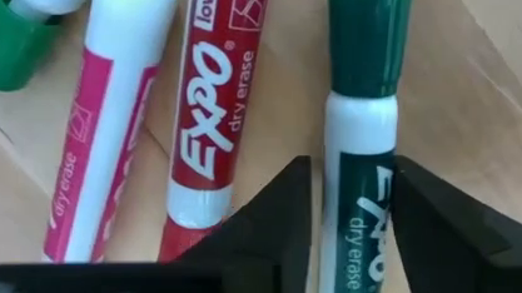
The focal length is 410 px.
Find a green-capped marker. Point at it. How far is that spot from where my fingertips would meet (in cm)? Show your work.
Where the fingertips would meet: at (359, 179), depth: about 10.9 cm
Green-capped marker: at (369, 5), depth: about 7.4 cm
Forward = object depth - fingertip depth = 7.4 - 10.9 = -3.5 cm
Right of the fingertips: about -0.1 cm
Down from the fingertips: about -3.7 cm
Straight-line distance = sqrt(forward^2 + right^2 + down^2) = sqrt((-3.5)^2 + (-0.1)^2 + (-3.7)^2) = 5.1 cm
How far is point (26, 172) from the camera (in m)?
0.116
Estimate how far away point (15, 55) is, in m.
0.094
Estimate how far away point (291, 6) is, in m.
0.092
